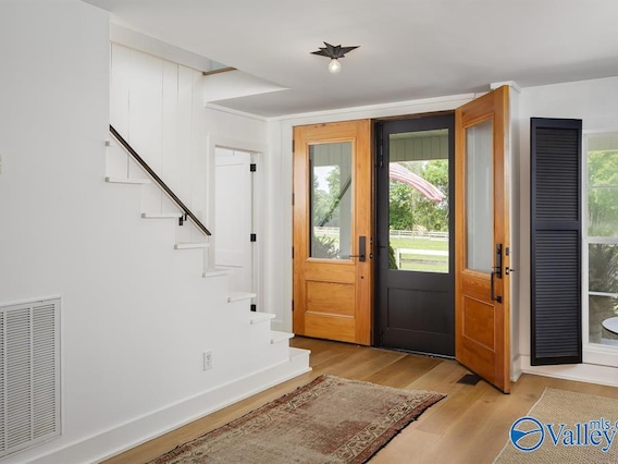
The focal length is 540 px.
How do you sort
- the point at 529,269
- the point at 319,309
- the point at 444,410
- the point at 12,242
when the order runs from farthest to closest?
the point at 319,309 > the point at 529,269 > the point at 444,410 > the point at 12,242

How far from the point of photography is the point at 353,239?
5.42 metres

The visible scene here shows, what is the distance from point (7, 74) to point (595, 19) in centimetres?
305

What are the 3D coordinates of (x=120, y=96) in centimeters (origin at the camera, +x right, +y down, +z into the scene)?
(-144, -104, 412)

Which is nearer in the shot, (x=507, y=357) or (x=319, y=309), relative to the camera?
(x=507, y=357)

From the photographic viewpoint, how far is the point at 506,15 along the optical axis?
298cm

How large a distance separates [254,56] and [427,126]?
6.97 ft

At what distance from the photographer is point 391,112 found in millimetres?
5220

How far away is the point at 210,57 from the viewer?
12.0ft

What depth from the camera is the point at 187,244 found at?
3.45 meters

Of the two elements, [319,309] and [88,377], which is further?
[319,309]

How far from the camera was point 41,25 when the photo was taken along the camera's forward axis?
101 inches

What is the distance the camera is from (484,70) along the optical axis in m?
4.03

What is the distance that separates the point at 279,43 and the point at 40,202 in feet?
5.63

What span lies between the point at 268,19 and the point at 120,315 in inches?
72.1

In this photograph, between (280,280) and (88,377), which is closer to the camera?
(88,377)

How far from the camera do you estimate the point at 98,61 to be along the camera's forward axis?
286cm

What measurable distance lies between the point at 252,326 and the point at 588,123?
9.95ft

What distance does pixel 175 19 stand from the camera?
2.99m

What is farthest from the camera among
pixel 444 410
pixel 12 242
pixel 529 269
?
pixel 529 269

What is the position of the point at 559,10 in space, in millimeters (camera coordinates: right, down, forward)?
(1325, -1170, 2910)

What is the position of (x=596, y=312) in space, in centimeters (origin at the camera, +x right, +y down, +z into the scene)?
(230, 64, 441)

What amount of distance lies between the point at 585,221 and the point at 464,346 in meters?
1.42
